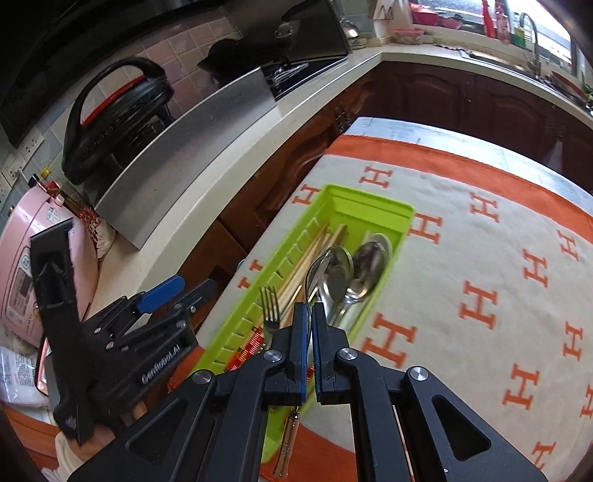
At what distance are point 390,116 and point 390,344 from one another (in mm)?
906

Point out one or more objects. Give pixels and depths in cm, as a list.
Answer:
- fork [270,308]: 24.2 cm
- green tray [371,207]: 26.3 cm

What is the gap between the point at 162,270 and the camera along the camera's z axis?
9.11 inches

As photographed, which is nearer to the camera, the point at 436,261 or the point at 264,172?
the point at 436,261

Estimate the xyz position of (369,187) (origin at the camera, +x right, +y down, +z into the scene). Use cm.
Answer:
(9.2, -9.9, 31.8)

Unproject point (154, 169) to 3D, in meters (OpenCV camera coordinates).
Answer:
(-0.196, -0.108, 0.229)

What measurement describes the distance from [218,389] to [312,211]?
0.230 m

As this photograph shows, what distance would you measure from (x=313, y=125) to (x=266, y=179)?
0.553 ft

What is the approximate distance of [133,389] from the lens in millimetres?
77

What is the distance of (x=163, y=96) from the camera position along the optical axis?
27.0 centimetres

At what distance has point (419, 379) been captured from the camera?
0.062 meters

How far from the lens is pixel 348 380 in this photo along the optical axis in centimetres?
7.0

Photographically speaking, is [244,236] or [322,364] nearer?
[322,364]

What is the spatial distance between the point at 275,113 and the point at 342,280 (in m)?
0.310

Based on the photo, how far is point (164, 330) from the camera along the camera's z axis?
120 mm

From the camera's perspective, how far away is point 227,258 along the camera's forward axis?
0.350m

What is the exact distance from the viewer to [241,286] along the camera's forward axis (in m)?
0.287

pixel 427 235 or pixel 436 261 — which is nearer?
pixel 436 261
